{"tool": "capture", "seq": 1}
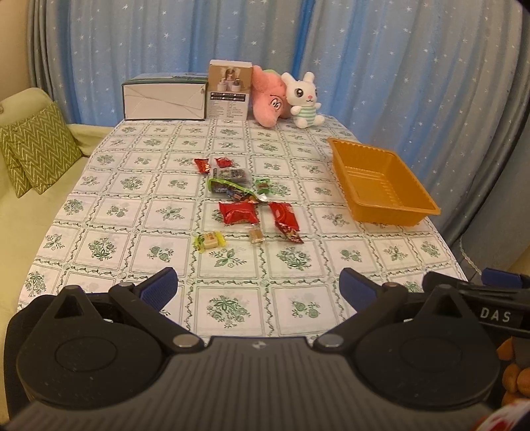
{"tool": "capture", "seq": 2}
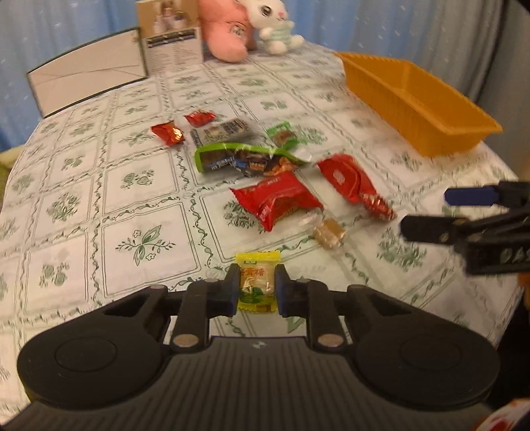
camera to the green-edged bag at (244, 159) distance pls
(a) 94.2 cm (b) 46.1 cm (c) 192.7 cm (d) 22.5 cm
(d)
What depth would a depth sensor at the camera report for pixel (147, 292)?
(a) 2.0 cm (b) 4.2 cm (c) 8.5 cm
(c)
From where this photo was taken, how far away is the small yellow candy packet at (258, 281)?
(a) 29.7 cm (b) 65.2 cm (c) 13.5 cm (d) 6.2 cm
(c)
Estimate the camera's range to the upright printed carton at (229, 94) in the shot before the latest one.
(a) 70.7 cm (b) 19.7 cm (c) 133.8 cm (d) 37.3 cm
(a)
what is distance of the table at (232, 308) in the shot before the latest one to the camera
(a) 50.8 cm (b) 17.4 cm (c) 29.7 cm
(c)
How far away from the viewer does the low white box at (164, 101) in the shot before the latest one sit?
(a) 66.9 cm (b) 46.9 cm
(a)
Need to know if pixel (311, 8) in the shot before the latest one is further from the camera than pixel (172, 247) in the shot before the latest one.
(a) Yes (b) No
(a)
